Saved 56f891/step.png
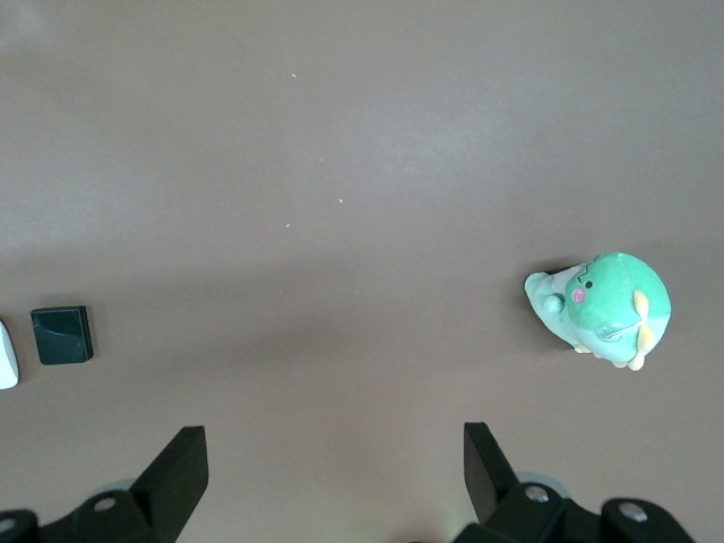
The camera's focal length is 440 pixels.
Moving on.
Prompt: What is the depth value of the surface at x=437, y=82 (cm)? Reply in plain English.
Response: The estimated depth of the surface at x=437, y=82 from the camera is 57.9 centimetres.

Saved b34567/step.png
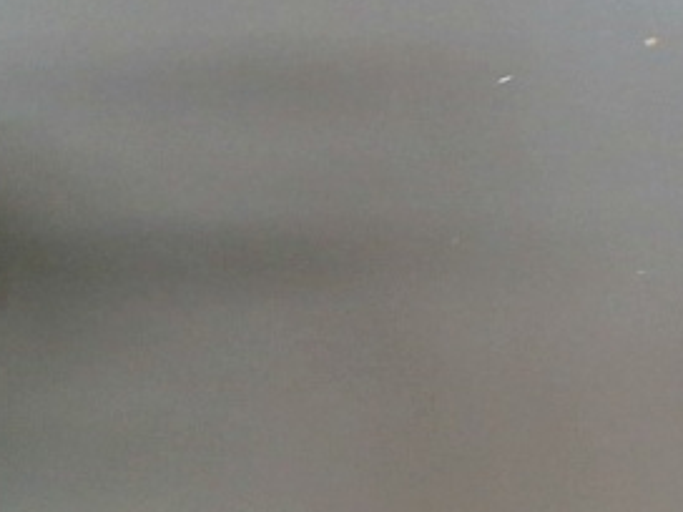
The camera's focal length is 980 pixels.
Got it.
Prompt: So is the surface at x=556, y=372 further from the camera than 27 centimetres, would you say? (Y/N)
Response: Y

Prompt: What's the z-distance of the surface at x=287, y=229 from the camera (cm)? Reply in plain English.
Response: The depth of the surface at x=287, y=229 is 57.4 centimetres.

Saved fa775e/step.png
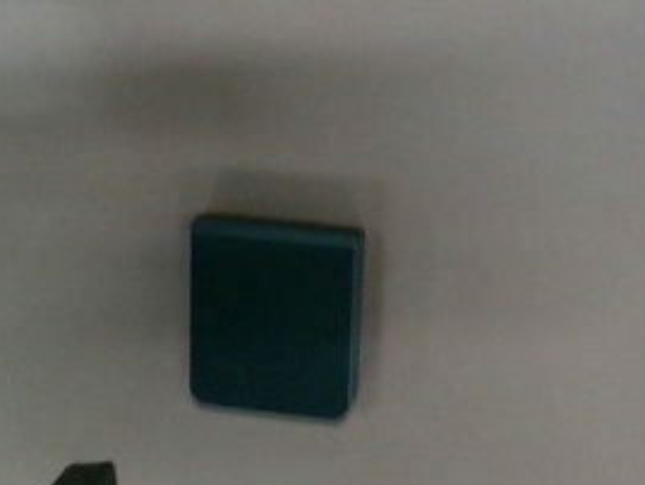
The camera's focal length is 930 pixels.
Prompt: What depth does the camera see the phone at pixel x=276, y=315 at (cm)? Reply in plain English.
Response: In this image, the depth of the phone at pixel x=276, y=315 is roughly 38.6 centimetres.

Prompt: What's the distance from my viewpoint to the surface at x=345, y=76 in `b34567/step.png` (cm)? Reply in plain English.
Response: Along the camera's viewing axis, the surface at x=345, y=76 in `b34567/step.png` is 54.3 centimetres out.

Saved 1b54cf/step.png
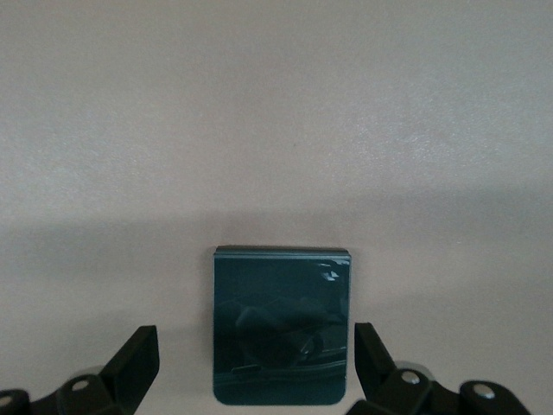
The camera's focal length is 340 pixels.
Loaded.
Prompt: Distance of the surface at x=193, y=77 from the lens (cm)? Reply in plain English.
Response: The distance between the camera and the surface at x=193, y=77 comes out to 17.7 centimetres.

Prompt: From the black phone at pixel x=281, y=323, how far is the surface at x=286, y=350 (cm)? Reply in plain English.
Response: Going straight from the black phone at pixel x=281, y=323 to the surface at x=286, y=350 covers 1.4 centimetres.

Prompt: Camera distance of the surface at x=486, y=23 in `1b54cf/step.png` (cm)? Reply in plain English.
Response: From where the picture was taken, the surface at x=486, y=23 in `1b54cf/step.png` is about 17.7 centimetres away.

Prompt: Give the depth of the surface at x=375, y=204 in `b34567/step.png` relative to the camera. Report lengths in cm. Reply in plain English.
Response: Looking through the camera, the surface at x=375, y=204 in `b34567/step.png` is about 56.1 centimetres away.

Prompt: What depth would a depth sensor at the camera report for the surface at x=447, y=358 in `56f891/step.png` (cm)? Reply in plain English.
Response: Looking through the camera, the surface at x=447, y=358 in `56f891/step.png` is about 64.7 centimetres away.

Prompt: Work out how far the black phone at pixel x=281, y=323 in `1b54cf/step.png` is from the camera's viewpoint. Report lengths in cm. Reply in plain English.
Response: The distance between the lens and the black phone at pixel x=281, y=323 in `1b54cf/step.png` is 16.9 centimetres.

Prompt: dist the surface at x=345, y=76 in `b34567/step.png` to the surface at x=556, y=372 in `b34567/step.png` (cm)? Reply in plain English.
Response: The distance of the surface at x=345, y=76 in `b34567/step.png` from the surface at x=556, y=372 in `b34567/step.png` is about 21.2 centimetres.

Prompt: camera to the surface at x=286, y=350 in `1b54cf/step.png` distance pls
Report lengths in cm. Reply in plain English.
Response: In camera coordinates, the surface at x=286, y=350 in `1b54cf/step.png` has a depth of 17.0 centimetres.

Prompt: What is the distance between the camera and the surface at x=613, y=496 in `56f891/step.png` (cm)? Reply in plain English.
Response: From where the picture was taken, the surface at x=613, y=496 in `56f891/step.png` is about 68.6 centimetres away.

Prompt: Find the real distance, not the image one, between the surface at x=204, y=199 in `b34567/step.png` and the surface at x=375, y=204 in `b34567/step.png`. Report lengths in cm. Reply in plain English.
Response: A straight line from the surface at x=204, y=199 in `b34567/step.png` to the surface at x=375, y=204 in `b34567/step.png` would be 9.9 centimetres long.

